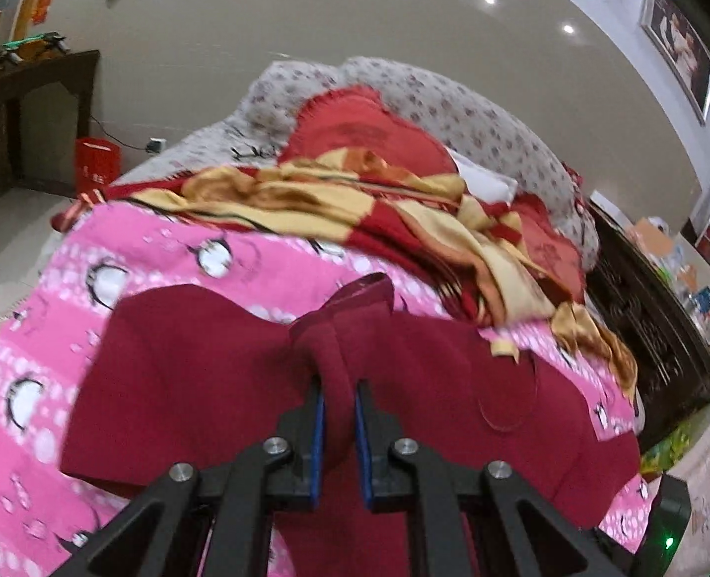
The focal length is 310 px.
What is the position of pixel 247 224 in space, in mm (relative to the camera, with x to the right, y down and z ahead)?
(-107, -65, 288)

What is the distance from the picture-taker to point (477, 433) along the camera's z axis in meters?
0.238

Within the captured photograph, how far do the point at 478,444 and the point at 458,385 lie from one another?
6.0 centimetres

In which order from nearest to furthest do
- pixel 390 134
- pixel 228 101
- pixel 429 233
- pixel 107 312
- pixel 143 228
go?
pixel 107 312 < pixel 143 228 < pixel 429 233 < pixel 390 134 < pixel 228 101

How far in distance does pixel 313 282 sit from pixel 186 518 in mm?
235

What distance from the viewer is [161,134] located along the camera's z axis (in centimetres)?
99.9

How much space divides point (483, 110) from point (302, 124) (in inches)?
20.94

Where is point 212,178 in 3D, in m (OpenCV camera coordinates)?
(-0.194, -0.156, 0.369)

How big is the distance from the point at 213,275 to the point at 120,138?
4.588 ft

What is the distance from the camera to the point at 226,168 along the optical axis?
39.4 centimetres

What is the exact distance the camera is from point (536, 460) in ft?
0.768

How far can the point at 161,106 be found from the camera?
36.26 inches

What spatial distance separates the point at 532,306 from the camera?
0.364m

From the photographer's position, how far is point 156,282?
0.228 m

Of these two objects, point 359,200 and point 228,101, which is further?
point 228,101

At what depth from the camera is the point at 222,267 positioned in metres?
0.250

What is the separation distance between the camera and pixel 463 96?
728 millimetres

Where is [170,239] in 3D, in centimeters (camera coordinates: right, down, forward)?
(-17.6, -5.0, 25.1)

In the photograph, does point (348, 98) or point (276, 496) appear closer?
point (276, 496)

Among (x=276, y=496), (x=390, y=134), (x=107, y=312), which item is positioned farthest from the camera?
(x=390, y=134)

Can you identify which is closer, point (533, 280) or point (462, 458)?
point (462, 458)

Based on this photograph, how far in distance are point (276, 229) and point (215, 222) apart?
0.066 metres

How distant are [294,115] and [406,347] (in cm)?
71.1
